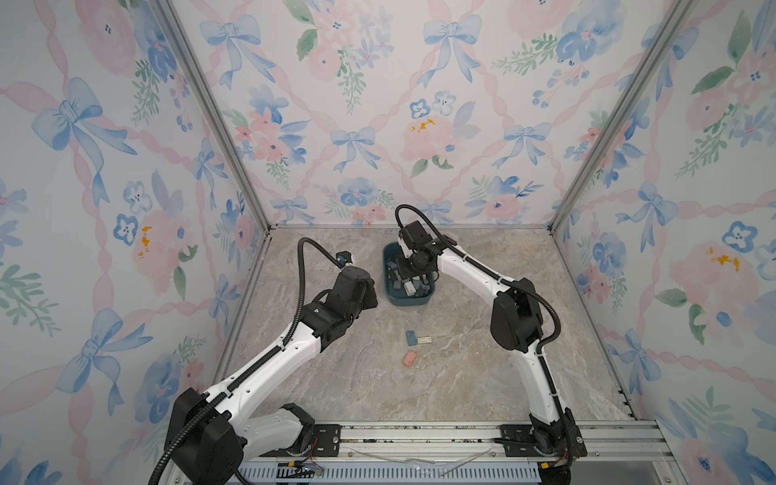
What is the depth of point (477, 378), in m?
0.857
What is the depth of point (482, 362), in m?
0.885
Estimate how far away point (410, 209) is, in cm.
77.3
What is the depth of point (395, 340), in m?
0.927
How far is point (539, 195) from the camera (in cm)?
114.3
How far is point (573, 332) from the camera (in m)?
0.943
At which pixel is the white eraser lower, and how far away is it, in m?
(409, 289), 1.017 m
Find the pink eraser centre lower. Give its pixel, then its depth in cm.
(409, 359), 88.1 cm
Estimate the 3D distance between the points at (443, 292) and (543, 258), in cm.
41.7
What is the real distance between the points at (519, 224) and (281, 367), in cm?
109.6
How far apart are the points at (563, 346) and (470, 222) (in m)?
0.568
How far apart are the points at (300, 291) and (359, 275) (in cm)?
13.1
